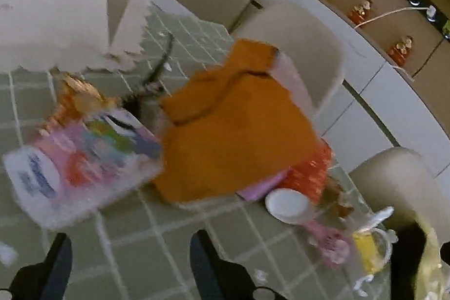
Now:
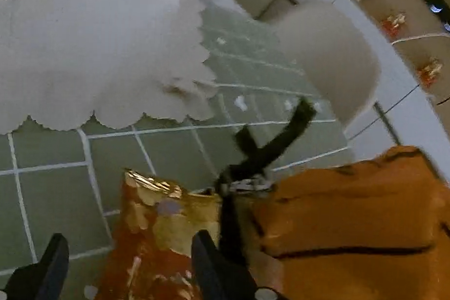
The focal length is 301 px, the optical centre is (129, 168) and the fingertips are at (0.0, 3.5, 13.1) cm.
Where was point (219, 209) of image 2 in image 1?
[119, 100]
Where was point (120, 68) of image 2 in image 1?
[72, 42]
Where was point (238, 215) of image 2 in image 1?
[142, 111]
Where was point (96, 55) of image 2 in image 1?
[57, 36]
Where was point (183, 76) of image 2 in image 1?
[117, 49]
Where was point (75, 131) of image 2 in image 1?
[45, 72]
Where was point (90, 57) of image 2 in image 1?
[53, 37]
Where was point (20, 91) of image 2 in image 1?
[15, 53]
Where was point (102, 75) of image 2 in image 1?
[61, 47]
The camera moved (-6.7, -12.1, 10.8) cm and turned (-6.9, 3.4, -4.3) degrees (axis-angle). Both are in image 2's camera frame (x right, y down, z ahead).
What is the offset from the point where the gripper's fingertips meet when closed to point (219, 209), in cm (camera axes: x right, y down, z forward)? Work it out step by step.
Match in image 1: (119, 100)
Lens distortion: small
Corrected for the turn = (119, 100) rotated by (6.9, -3.4, 4.3) degrees = (107, 59)
Shift in y = 59 - 209 = -150 px
Pixels from centre = 59 - 168 = -109 px
Depth = (focal length × move down - pixels from centre × move ahead) / shift = (301 × (-12.1) - (-109) × 10.8) / (-150) = (-3642.1 - (-1177.2)) / (-150) = -2464.9 / (-150) = 16.4 cm
Right of the camera ≈ 5.1 cm
Down from the camera ≈ 2.4 cm
Offset = (right, down, depth) - fingertips = (5.1, 2.4, 16.4) - (0.0, 3.5, 13.1) = (5.1, -1.1, 3.3) cm
Would closing now pinch that exact spot? no
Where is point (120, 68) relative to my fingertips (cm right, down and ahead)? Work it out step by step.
Match in image 1: (72, 42)
Lens distortion: too large to triangulate
Depth by eye ≈ 19.0 cm
Right of the camera ≈ -0.6 cm
Down from the camera ≈ -6.6 cm
Offset = (right, down, depth) - fingertips = (-0.6, -6.6, 19.0) - (0.0, 3.5, 13.1) = (-0.6, -10.1, 5.9) cm
Would closing now pinch that exact spot? no
